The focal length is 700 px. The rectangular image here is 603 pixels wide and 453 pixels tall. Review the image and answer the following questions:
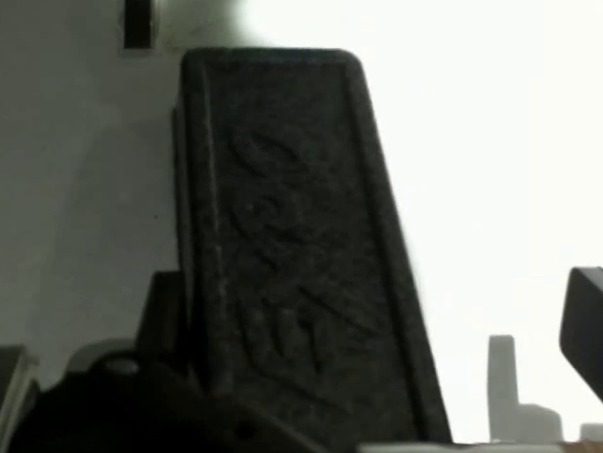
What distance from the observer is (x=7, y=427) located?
0.094 m

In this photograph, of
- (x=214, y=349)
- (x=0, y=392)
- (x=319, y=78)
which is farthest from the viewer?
(x=319, y=78)

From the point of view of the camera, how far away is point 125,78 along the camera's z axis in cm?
23.2

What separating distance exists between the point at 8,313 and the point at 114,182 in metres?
0.062

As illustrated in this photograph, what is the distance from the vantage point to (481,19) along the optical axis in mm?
217

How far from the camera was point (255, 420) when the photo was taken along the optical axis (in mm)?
93

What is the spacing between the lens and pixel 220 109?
185 millimetres

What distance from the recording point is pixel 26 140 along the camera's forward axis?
238mm

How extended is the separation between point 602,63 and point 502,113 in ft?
0.103

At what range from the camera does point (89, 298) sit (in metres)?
0.237

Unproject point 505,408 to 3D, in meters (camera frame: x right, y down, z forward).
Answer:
(0.062, 0.056, 0.221)

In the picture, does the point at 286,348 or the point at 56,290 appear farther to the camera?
the point at 56,290

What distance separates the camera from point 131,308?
0.235 m

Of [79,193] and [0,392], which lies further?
[79,193]

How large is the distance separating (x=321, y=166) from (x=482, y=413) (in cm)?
9.9

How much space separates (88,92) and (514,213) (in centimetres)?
14.4

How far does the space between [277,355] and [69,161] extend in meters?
0.129

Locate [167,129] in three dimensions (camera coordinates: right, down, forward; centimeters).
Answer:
(-4.5, -3.2, 23.1)

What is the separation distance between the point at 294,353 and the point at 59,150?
0.134 meters

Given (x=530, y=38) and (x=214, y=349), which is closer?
(x=214, y=349)

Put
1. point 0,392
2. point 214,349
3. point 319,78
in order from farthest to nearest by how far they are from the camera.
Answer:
point 319,78, point 214,349, point 0,392

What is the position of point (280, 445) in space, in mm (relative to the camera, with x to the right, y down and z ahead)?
(-3, 27, 88)

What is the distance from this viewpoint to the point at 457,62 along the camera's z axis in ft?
0.717
